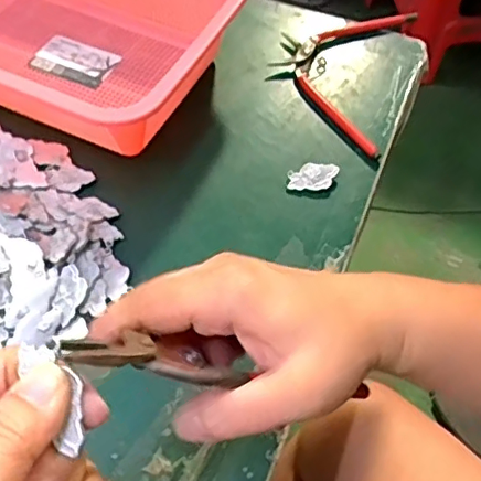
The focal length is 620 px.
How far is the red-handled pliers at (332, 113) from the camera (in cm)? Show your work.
Edge pixels: (268, 65), (417, 14)
Physical size across the view: about 13.6 cm
Size in the image = sqrt((417 - 268)^2 + (65 - 14)^2) = 157 px
Distance = focal length * physical size / size in the image = 620 * 13.6 / 157 = 53.7 cm
